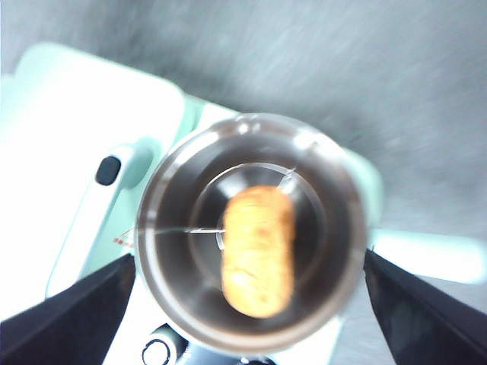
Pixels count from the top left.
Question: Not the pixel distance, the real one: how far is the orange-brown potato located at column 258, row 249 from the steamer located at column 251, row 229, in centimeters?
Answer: 1.4 cm.

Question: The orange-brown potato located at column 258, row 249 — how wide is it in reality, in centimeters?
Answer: 4.5 cm.

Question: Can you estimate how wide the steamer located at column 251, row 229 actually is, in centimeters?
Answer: 14.5 cm.

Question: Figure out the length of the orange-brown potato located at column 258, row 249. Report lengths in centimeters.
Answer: 8.5 cm.

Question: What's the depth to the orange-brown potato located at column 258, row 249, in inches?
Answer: 8.5 in.

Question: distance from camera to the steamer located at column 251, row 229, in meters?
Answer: 0.219 m.

